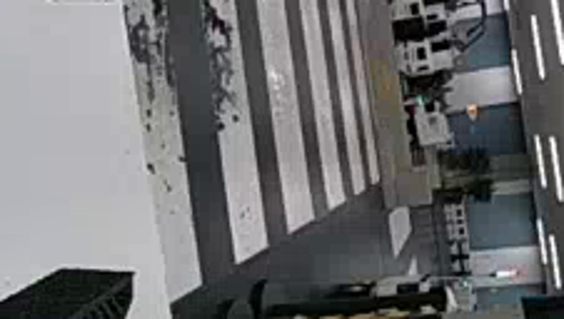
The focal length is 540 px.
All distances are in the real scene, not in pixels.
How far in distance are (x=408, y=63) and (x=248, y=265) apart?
23.031 feet

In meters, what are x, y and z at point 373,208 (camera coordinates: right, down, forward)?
(0.982, 0.515, 5.770)

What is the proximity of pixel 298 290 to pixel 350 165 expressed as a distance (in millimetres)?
1942

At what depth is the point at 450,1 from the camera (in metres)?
9.83

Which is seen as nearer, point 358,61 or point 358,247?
point 358,247

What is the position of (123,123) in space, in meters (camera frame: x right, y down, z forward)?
(-0.163, -0.038, 0.575)

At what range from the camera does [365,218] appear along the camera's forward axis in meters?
5.33

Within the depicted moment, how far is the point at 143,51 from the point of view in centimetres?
201.5

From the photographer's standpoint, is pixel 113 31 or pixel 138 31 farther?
pixel 138 31

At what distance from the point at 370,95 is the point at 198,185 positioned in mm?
4627

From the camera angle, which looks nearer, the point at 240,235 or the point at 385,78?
the point at 240,235

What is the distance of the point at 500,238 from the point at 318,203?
351.50 inches

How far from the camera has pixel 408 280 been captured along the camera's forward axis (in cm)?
399.5

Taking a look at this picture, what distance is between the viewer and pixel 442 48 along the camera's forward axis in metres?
9.46

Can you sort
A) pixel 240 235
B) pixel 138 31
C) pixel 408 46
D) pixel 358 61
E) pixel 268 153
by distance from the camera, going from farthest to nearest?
pixel 408 46, pixel 358 61, pixel 268 153, pixel 240 235, pixel 138 31

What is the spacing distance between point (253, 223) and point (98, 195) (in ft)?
7.37

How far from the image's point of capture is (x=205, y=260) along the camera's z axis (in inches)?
88.90

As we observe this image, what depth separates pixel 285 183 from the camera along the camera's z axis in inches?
129.40

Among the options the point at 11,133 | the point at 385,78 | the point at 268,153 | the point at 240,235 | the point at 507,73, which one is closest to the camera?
the point at 11,133

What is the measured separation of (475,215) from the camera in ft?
38.30

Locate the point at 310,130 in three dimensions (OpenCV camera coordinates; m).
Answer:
(0.215, -0.212, 3.928)

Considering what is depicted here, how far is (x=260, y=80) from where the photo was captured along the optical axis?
10.175 ft

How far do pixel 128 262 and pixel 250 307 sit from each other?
201.6 cm
